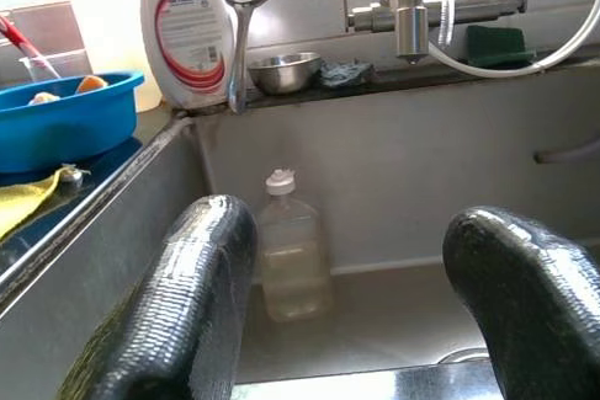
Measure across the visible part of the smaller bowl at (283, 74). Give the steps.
True span ≈ 7.4 cm
Edges: (253, 80), (319, 67)
Span in the image = √((319 - 253)² + (80 - 67)²) = 67 px
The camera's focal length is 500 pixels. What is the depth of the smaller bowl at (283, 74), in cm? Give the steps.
Distance from the camera = focal length · true span / span in the image = 500 · 7.4 / 67 = 55.2 cm
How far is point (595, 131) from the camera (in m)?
0.55
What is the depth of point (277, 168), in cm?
56.7
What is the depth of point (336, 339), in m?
0.51
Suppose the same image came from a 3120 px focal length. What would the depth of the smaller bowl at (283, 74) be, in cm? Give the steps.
Distance from the camera = focal length · true span / span in the image = 3120 · 7.4 / 67 = 344.6 cm
